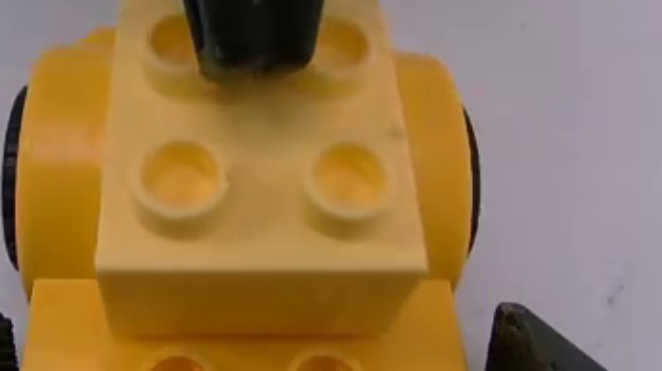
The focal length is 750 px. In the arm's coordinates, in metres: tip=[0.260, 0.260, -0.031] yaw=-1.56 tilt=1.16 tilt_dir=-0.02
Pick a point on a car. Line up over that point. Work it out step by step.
Car: pixel (66, 163)
Going straight down, the gripper lands at: (248, 352)
Gap right in the image ≈ -0.023 m
Gap up in the image ≈ 0.015 m
Image right, in the arm's axes = (cos(yaw), sin(yaw)) = (cos(-1.56), sin(-1.56)) = (0.011, -1.000)
Image up, in the arm's axes = (-sin(yaw), cos(yaw)) = (1.000, 0.011)
Move = gap right × image right + gap up × image up = -0.023 × (0.011, -1.000) + 0.015 × (1.000, 0.011) = (0.015, 0.023) m
Target = tip + move = (0.260, 0.260) + (0.015, 0.023) = (0.275, 0.283) m
Distance to move = √(0.015² + 0.023²) = 0.027 m
Lined up to begin with (within 0.02 m)? 0.027 ≥ 0.02, so no
